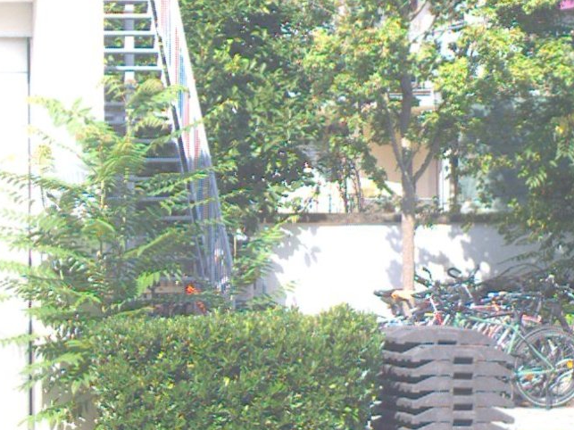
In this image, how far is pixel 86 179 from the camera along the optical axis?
23.7 metres

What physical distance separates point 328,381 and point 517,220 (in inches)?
563

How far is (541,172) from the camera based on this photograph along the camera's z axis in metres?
36.6

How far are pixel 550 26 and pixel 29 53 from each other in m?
9.44

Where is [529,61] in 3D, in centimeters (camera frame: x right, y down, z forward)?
(239, -150, 3026)

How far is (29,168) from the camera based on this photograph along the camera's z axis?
2435cm

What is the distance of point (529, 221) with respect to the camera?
3331cm

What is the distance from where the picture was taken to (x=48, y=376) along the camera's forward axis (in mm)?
24400

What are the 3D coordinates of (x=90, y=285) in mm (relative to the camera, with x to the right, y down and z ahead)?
(-1501, 529, 23338)

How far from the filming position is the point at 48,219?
24.1 metres

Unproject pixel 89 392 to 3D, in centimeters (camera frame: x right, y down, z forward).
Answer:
(-153, 137, 2374)

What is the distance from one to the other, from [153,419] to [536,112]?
539 inches

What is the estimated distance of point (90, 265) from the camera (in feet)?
77.5

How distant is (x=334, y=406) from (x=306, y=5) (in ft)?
47.4

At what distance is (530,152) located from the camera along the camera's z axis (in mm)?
32979

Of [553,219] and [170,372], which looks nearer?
[170,372]

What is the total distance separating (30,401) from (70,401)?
28.8 inches

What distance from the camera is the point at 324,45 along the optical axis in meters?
35.2

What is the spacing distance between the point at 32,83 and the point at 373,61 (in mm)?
7068
